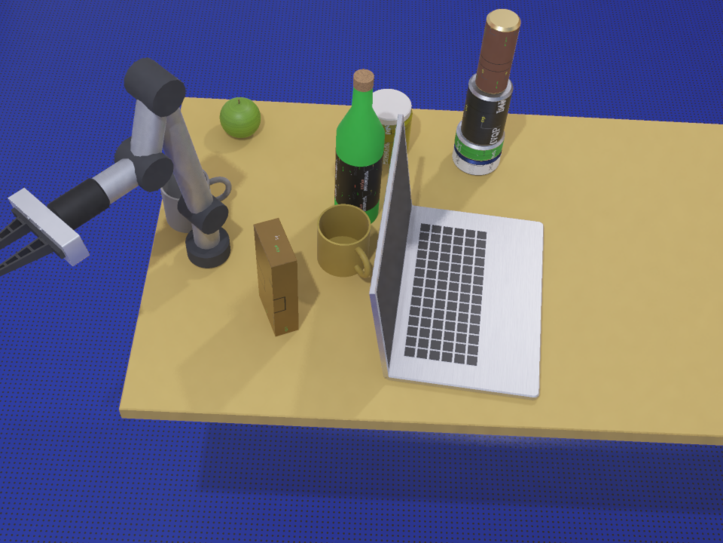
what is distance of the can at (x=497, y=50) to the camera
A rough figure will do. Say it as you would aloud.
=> One hundred forty-seven centimetres.
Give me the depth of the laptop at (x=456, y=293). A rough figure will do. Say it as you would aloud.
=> One hundred fifty-one centimetres.
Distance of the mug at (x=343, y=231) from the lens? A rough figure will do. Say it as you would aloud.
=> One hundred fifty-seven centimetres.
